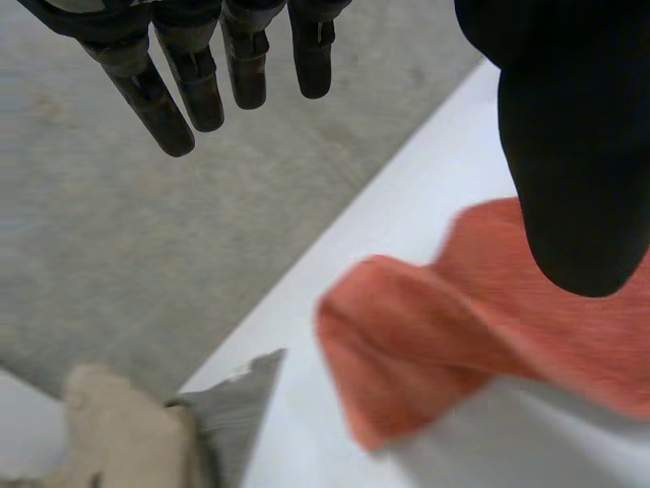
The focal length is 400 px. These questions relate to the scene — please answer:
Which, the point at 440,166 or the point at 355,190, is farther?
the point at 355,190

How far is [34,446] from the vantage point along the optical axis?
49.2 cm

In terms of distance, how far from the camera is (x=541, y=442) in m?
0.21

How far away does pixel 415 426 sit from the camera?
0.27 metres

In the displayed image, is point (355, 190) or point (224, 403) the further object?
point (355, 190)

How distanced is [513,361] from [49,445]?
0.57 m

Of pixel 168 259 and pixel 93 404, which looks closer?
pixel 93 404

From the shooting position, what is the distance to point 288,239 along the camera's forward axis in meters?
0.68

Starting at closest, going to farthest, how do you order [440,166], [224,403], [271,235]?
[224,403], [440,166], [271,235]

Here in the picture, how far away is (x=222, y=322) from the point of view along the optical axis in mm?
667

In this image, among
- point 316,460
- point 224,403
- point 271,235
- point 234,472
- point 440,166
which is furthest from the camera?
point 271,235

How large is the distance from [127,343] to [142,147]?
0.995 ft

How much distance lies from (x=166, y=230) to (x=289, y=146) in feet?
0.77

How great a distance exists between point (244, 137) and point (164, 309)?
301mm

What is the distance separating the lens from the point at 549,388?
0.23m

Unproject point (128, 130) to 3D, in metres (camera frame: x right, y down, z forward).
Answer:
(-0.283, -0.167, 0.567)

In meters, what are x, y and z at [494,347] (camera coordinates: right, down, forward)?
(0.108, 0.064, 0.256)

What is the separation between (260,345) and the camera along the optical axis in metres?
0.55

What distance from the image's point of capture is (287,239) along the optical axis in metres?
0.68

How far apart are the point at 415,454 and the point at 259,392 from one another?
23.5 centimetres

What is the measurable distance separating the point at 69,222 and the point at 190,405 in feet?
1.02

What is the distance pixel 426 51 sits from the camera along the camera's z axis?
696 mm

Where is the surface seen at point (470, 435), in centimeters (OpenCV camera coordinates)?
(9.0, 11.6, 24.5)
